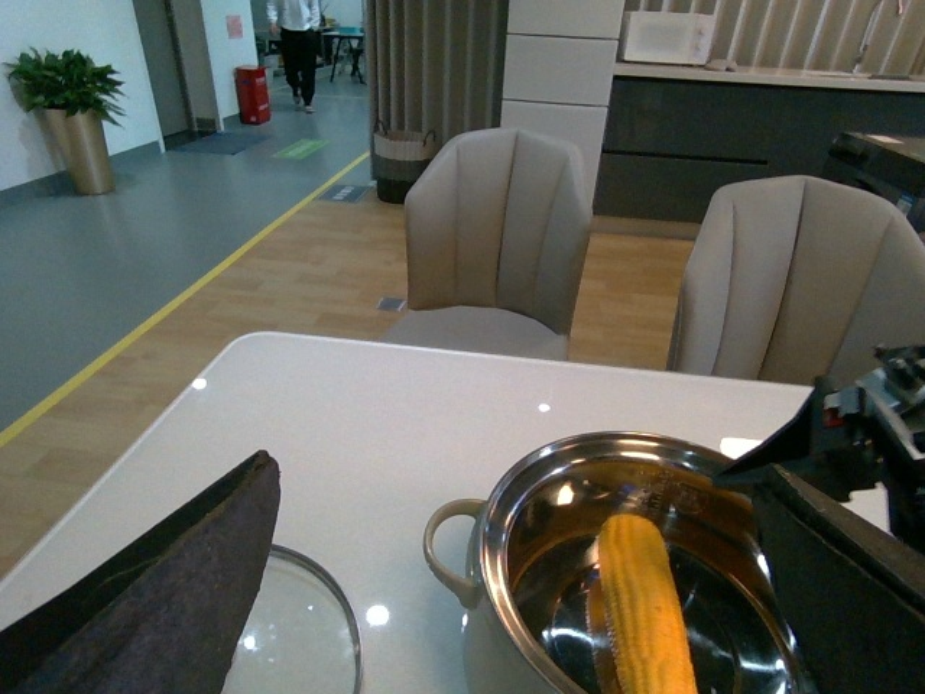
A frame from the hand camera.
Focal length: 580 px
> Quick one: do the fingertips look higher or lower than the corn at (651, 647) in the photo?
higher
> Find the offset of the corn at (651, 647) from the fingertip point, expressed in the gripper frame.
0.098 m to the right, then 0.233 m down, then 0.119 m forward
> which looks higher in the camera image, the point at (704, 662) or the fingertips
the fingertips
